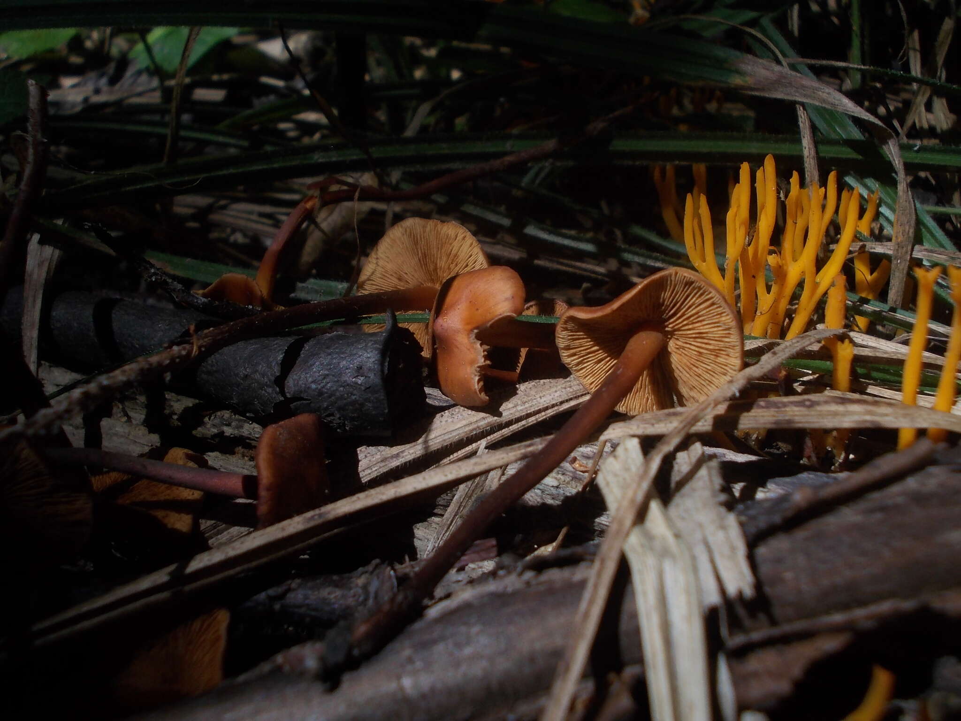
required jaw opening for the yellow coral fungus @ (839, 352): 3 millimeters
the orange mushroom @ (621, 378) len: 63 millimeters
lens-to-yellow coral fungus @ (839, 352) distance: 82 millimeters
